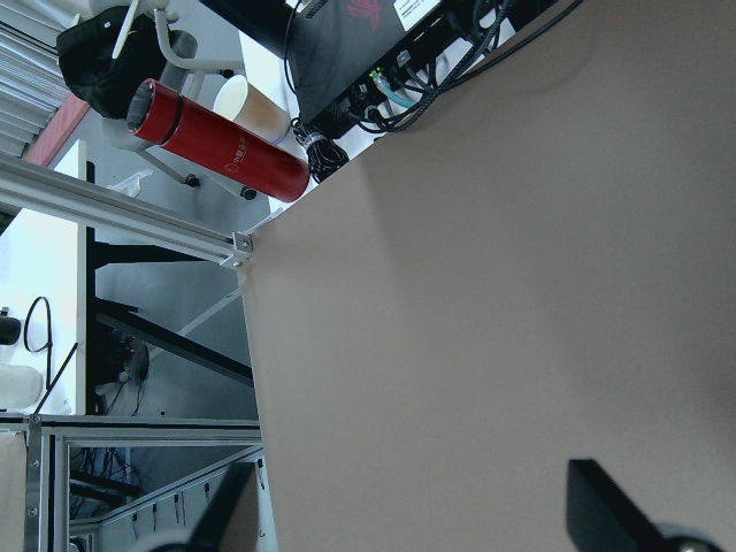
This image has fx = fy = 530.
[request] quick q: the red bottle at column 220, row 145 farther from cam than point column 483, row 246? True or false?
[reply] True
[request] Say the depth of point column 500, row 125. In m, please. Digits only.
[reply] 0.463
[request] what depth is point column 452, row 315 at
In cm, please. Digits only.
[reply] 45.3
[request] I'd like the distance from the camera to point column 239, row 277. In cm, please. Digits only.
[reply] 69.5
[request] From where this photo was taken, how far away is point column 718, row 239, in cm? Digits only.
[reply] 33.1
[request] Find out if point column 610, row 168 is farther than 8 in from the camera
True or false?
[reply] True
